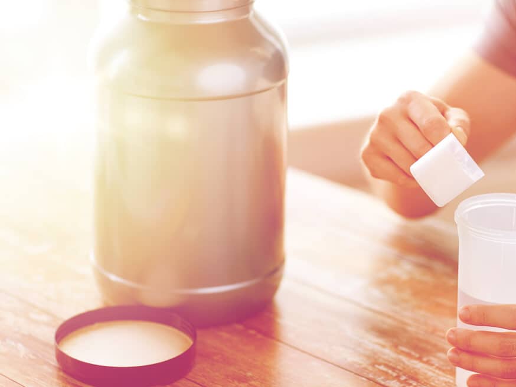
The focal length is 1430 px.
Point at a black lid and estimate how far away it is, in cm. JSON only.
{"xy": [126, 373], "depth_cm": 123.2}
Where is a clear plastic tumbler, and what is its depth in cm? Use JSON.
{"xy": [503, 256], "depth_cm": 120.4}
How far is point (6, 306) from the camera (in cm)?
136.0
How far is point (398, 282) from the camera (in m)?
1.465
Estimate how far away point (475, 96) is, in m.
1.729
